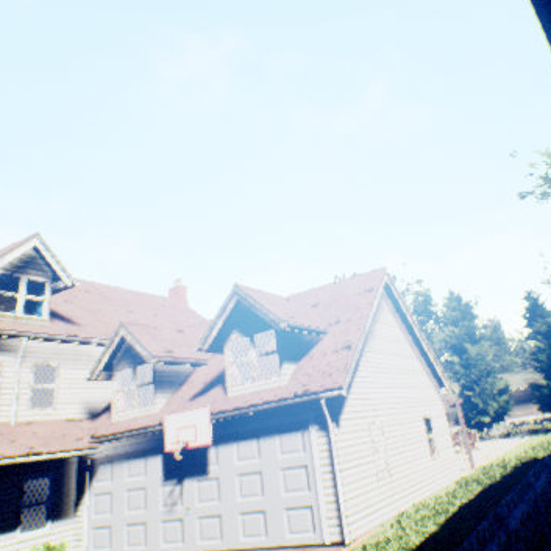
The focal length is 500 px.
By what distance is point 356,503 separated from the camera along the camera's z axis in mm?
13465

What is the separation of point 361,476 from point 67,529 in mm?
10098

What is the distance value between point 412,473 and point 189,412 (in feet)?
24.8

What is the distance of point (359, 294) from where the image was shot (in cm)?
1793

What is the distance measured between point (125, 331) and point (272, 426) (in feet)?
21.8

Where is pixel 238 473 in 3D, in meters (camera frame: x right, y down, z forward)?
(-0.94, 5.42, 15.05)

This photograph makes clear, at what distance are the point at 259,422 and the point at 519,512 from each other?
8509mm

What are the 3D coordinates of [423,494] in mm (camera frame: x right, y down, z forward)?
(5031, 7128, 17340)

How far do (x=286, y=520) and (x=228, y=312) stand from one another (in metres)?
5.79

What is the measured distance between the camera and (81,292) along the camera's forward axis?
81.2 feet

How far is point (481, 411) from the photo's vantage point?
4612 centimetres

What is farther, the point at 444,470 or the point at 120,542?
the point at 444,470

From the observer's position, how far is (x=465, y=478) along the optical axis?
20.5 m

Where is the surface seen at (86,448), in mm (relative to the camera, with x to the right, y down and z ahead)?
(-5987, 5435, 17745)

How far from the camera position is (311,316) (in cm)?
1740

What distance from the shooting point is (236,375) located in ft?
54.0

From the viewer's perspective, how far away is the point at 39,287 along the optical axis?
1994cm

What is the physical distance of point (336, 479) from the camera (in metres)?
13.2

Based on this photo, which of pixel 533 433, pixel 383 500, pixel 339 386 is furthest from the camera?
pixel 533 433

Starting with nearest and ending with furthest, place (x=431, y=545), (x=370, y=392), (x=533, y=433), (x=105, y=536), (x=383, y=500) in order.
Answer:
(x=431, y=545) → (x=383, y=500) → (x=370, y=392) → (x=105, y=536) → (x=533, y=433)

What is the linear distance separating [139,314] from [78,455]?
30.0 ft

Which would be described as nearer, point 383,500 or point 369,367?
point 383,500

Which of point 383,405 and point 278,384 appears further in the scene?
point 383,405
